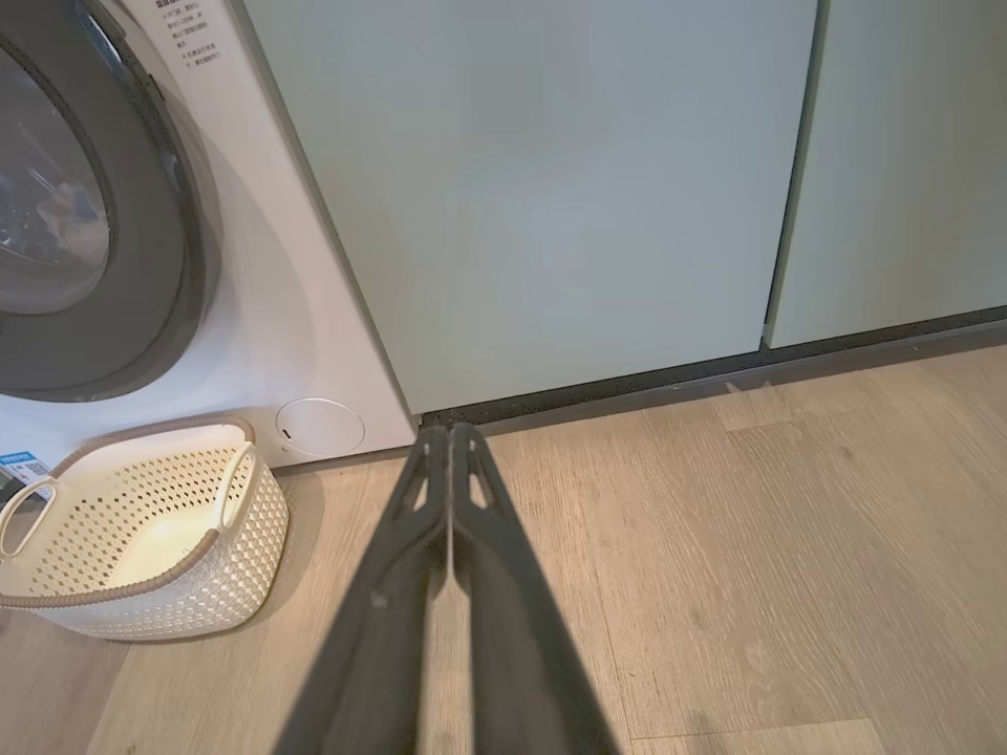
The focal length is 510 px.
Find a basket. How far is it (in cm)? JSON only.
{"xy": [141, 562], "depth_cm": 66.9}
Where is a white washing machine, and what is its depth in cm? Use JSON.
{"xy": [61, 244], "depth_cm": 50.0}
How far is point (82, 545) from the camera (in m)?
0.632
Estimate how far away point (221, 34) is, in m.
0.364
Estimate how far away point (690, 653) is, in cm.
44.6
